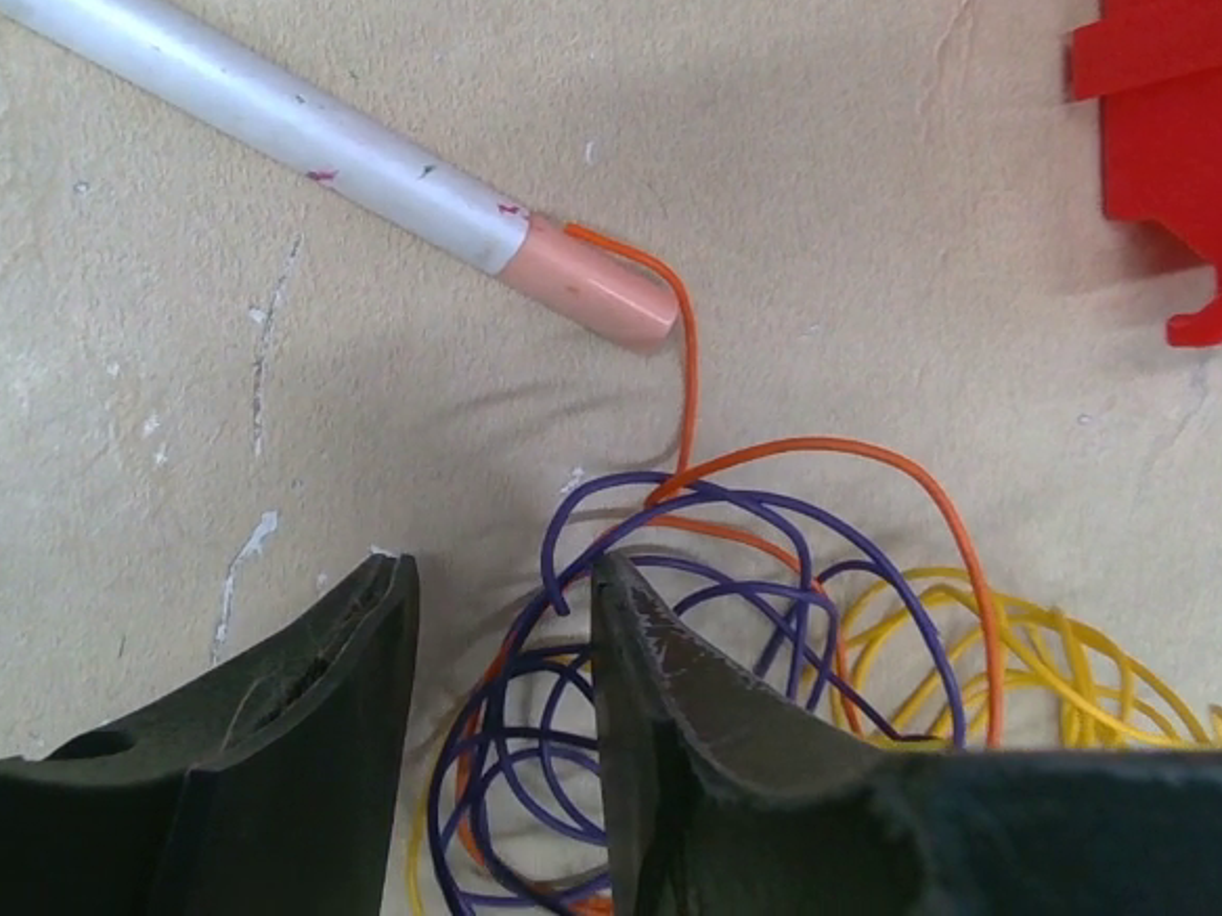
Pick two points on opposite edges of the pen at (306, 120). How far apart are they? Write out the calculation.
True size ≈ 1.3 cm
Edges: (282, 164), (323, 93)
Size in the image = √((323 − 282)² + (164 − 93)²) = 82 px
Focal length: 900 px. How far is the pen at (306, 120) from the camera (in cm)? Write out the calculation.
Depth = focal length × true size ÷ size in the image = 900 × 1.3 ÷ 82 = 14.3 cm
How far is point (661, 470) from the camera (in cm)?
17.0
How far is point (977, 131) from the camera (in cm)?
18.1
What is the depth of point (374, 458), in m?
0.156
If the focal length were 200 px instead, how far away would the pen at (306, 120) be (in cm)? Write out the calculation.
Depth = focal length × true size ÷ size in the image = 200 × 1.3 ÷ 82 = 3.2 cm
